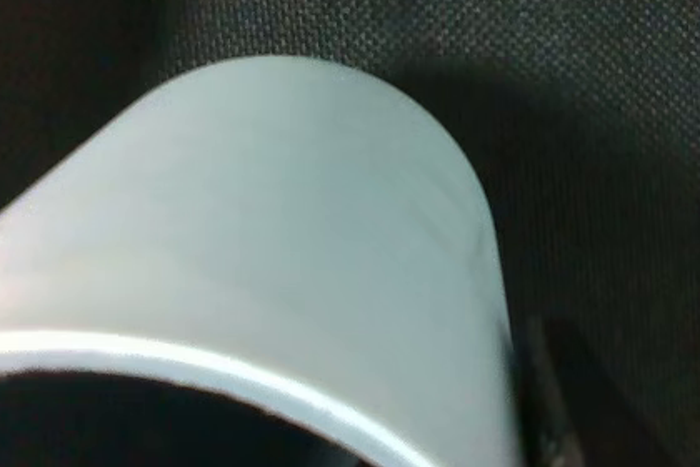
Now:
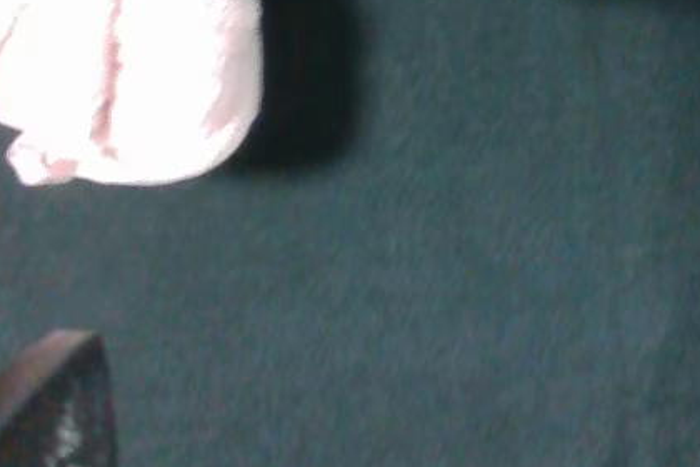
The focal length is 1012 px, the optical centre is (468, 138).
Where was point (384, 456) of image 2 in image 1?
out of view
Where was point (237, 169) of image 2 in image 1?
out of view
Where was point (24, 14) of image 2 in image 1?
out of view
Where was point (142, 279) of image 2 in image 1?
out of view
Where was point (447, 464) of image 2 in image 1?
out of view
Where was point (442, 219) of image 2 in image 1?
out of view
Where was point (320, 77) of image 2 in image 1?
out of view
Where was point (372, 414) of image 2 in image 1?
out of view
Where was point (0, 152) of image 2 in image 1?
out of view
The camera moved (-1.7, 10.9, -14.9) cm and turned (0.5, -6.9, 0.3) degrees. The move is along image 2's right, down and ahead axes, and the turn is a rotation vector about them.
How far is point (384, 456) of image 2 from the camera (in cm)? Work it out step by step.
Same point in image 1: out of view, so can't triangulate
Estimated depth ≈ 37.7 cm
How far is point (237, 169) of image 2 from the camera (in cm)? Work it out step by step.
Same point in image 1: out of view, so can't triangulate
Estimated depth ≈ 36.9 cm
